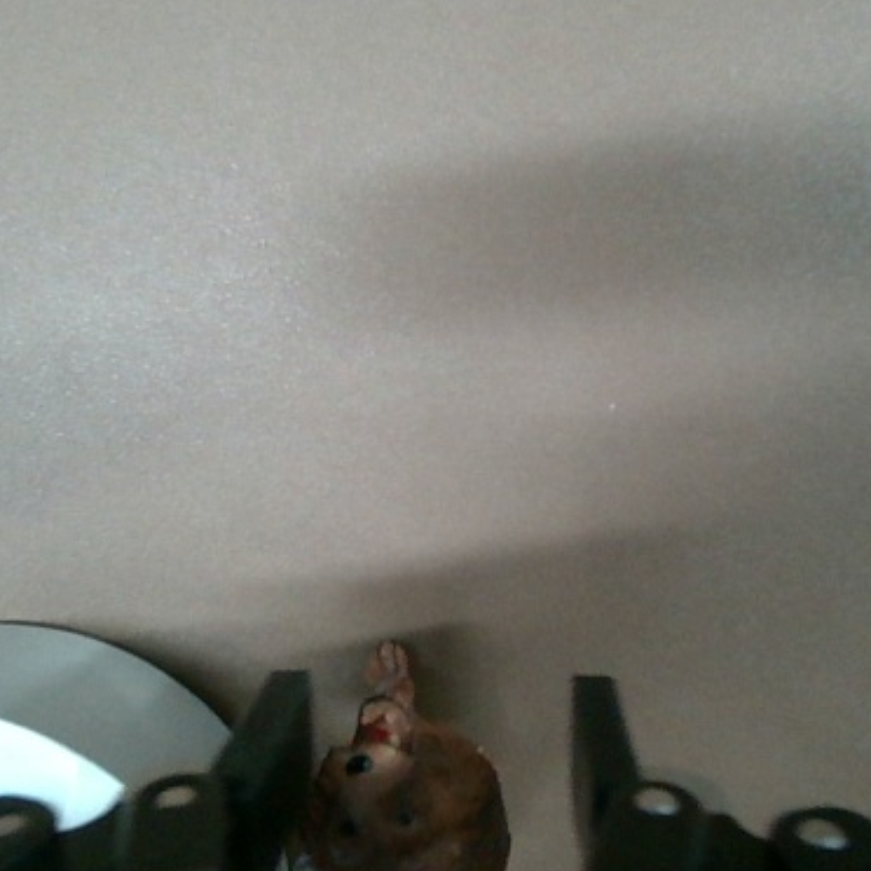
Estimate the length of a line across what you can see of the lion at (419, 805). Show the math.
Real span ≈ 3.2 cm
Edges: (305, 805), (504, 805)
Apparent span = 504 - 305 = 199 px
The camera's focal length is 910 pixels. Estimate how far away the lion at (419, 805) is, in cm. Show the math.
Distance = focal length · real span / apparent span = 910 · 3.2 / 199 = 14.6 cm
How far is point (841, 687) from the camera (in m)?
0.197
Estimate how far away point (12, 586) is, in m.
0.193
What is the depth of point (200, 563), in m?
0.193
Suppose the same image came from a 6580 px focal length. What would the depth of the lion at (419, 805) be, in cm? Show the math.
Distance = focal length · real span / apparent span = 6580 · 3.2 / 199 = 105.8 cm
